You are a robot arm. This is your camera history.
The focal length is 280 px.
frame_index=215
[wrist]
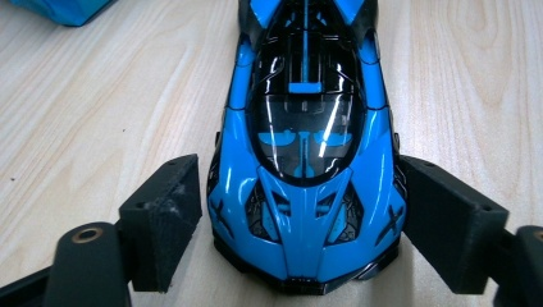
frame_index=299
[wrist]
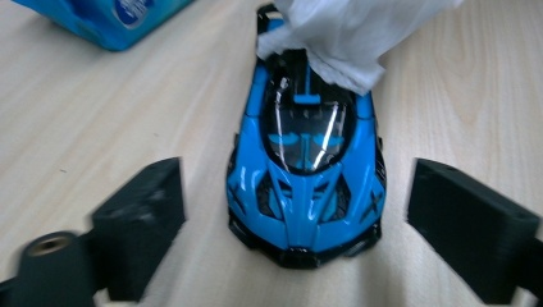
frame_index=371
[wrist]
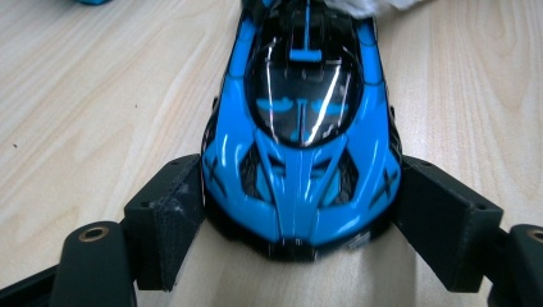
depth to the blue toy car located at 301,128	0.086 meters
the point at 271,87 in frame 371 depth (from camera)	0.093 meters
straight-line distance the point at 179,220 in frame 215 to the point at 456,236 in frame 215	0.071 meters
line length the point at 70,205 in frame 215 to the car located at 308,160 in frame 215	0.110 meters
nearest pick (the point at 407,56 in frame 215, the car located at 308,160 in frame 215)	the car located at 308,160 in frame 215
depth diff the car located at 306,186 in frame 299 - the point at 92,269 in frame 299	0.052 meters
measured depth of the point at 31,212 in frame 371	0.109 meters
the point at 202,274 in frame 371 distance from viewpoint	0.096 meters
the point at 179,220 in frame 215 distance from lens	0.077 meters
